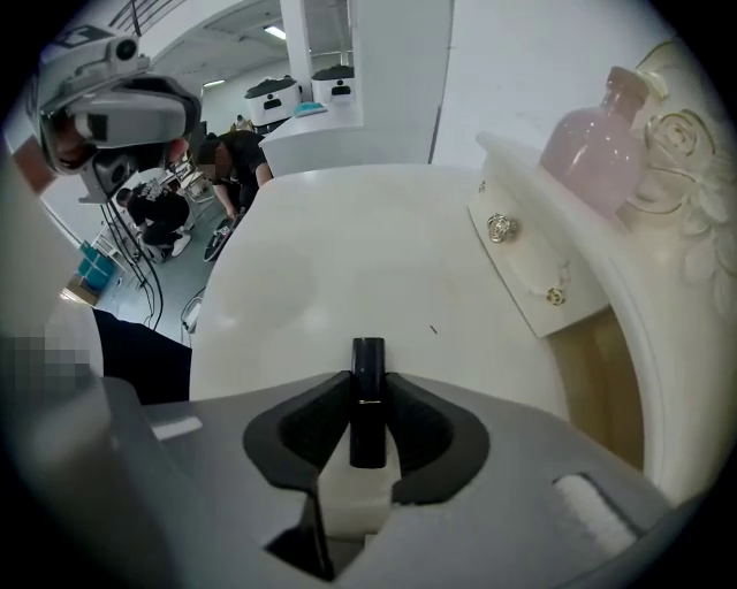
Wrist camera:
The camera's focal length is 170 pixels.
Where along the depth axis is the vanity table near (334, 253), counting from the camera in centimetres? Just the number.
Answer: 15.9
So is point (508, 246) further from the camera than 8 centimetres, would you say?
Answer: Yes
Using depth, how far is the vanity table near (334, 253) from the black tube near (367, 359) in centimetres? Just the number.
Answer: 9.9
